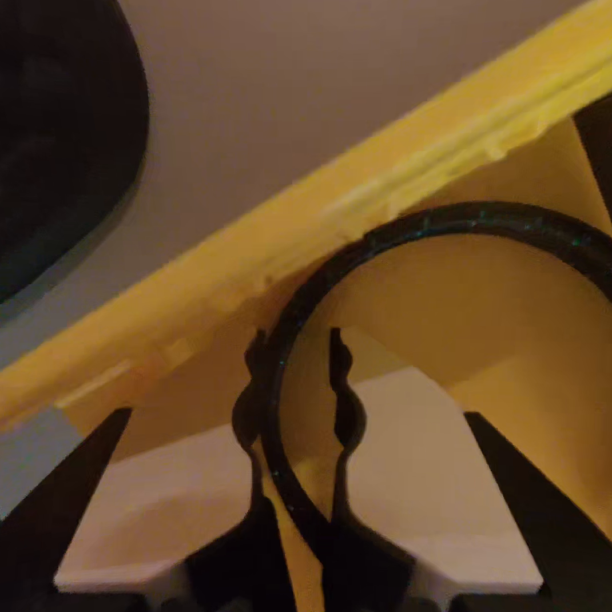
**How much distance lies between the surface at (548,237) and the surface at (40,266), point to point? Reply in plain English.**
Straight line: 6.2 inches.

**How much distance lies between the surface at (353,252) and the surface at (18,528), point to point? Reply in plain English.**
Straight line: 4.4 inches.

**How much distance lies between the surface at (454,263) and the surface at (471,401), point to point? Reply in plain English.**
Straight line: 1.9 inches.

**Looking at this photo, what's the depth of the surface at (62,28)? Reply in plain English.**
The surface at (62,28) sits about 5.0 inches away.

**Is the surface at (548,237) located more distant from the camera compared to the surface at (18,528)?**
Yep

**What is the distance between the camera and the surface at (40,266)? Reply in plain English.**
The depth is 5.8 inches.

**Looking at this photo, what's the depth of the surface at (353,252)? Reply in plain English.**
It's 5.7 inches away.

